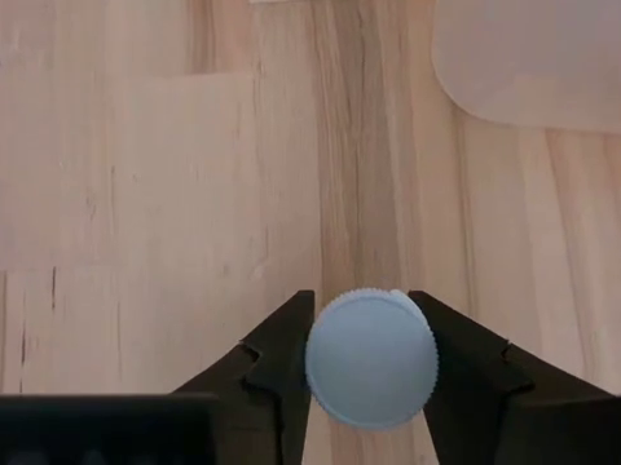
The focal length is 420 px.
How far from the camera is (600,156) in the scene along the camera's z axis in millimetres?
137

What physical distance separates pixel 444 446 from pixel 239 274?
80 millimetres

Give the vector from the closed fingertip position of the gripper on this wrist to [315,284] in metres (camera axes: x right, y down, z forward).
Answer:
(-0.013, -0.002, 0.027)

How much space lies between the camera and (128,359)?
5.35 inches

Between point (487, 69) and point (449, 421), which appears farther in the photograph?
point (487, 69)

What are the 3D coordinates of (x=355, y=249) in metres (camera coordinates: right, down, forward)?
(0.015, 0.006, 0.136)

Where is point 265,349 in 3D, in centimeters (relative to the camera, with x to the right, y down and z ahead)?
(-0.8, 2.0, 7.2)

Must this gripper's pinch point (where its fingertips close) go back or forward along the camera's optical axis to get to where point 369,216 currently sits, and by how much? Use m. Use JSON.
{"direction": "forward", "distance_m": 0.029}

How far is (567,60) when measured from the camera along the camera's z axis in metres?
0.14

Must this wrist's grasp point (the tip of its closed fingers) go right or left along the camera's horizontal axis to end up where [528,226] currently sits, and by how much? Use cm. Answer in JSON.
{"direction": "right", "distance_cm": 5.8}

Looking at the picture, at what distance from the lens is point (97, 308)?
14.1 cm

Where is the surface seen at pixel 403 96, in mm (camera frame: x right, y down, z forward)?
(32, -48, 144)

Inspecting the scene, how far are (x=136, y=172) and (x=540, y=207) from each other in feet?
0.45

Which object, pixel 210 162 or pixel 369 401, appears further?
pixel 210 162

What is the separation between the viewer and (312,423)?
5.10 inches

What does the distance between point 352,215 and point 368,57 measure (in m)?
0.06

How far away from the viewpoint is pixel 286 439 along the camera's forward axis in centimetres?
6.8

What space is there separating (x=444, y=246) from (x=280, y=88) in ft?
0.26

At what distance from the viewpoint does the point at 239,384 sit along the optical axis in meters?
0.06

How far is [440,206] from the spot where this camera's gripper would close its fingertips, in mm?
49

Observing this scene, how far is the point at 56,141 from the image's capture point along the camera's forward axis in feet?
0.49

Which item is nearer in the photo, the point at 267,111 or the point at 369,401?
the point at 369,401

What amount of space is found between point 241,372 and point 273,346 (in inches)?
0.40

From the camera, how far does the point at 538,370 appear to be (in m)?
0.06

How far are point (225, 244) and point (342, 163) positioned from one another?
0.156ft
